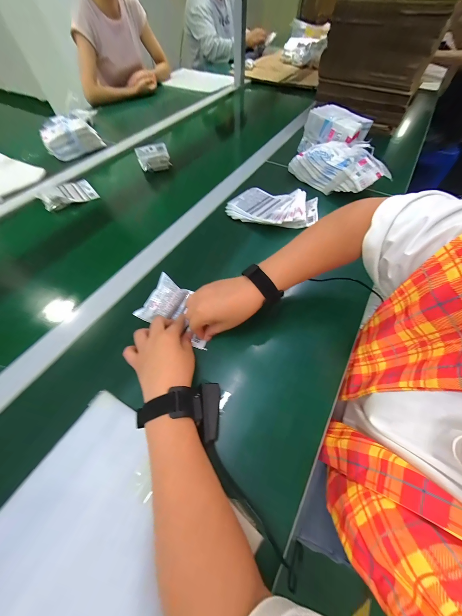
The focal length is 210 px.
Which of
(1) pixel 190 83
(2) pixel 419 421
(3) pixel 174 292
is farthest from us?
(1) pixel 190 83

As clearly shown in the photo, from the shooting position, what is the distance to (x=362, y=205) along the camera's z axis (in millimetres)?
303

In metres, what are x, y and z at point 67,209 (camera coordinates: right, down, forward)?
(-0.448, -0.269, 0.576)

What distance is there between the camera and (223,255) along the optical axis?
0.624 m

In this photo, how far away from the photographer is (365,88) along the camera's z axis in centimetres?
67.1

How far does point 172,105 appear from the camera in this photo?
110.0cm

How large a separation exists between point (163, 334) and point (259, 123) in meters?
1.524

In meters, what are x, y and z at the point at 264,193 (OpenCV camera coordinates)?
(0.085, -0.293, 0.536)

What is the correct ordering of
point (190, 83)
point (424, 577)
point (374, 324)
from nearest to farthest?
1. point (424, 577)
2. point (374, 324)
3. point (190, 83)

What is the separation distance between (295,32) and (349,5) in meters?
1.183

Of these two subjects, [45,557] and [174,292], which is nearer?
[174,292]

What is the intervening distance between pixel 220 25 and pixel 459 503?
7.249 ft

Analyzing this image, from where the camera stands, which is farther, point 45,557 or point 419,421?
point 45,557

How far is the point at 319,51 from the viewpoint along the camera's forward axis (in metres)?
1.121

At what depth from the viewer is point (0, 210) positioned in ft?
1.734

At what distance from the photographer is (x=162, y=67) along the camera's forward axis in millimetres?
1079

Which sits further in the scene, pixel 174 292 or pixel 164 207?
pixel 164 207

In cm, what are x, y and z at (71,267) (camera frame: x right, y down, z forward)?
(-46.3, -11.8, 61.0)

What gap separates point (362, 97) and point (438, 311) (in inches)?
33.77

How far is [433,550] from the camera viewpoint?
0.453 ft

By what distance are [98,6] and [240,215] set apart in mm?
1111

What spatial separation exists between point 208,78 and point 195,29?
0.509 metres

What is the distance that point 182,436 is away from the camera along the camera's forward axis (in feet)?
0.798
